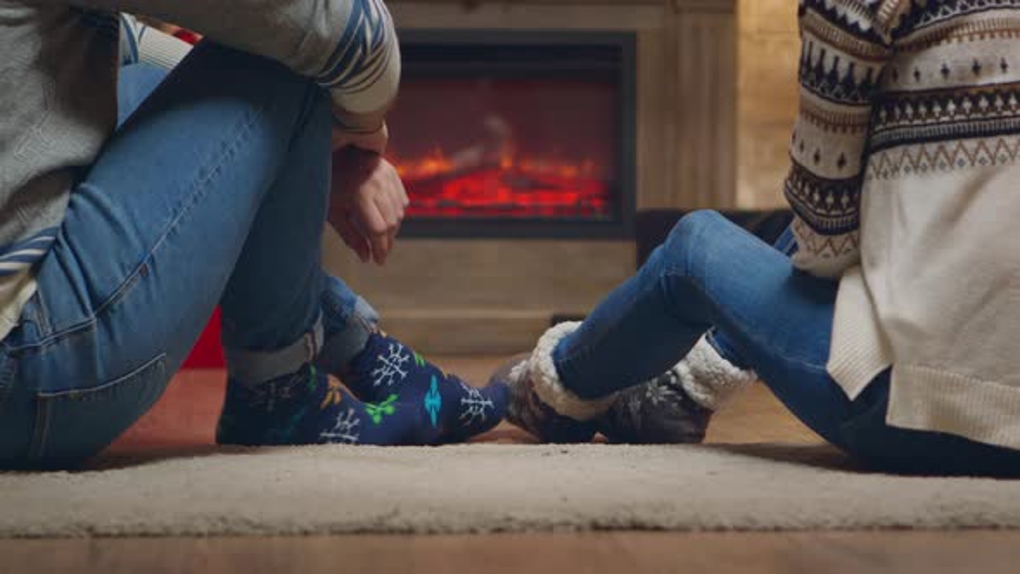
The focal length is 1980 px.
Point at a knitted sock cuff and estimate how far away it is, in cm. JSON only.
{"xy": [554, 381], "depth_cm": 251.1}
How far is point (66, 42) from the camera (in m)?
2.097
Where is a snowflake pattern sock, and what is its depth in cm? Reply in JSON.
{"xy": [315, 414], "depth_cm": 241.6}
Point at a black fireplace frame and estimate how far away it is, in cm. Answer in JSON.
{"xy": [509, 70], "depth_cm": 439.5}
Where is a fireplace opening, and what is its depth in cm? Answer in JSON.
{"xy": [516, 133], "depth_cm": 445.4}
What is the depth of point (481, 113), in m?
4.451
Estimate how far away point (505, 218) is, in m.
4.402
